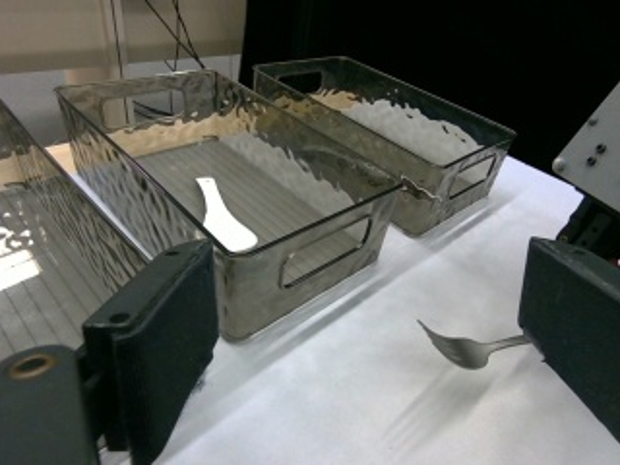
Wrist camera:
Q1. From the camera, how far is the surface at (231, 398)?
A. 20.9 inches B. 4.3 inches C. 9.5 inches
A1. C. 9.5 inches

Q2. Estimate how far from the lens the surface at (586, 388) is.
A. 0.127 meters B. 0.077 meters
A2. B. 0.077 meters

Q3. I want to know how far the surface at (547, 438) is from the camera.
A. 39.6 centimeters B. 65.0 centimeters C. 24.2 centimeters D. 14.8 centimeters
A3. C. 24.2 centimeters

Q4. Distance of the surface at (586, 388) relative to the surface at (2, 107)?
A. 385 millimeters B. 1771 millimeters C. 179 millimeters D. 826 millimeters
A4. A. 385 millimeters

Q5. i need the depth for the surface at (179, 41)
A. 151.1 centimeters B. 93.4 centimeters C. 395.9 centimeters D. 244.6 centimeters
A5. A. 151.1 centimeters

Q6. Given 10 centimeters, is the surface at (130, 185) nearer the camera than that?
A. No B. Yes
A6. A. No

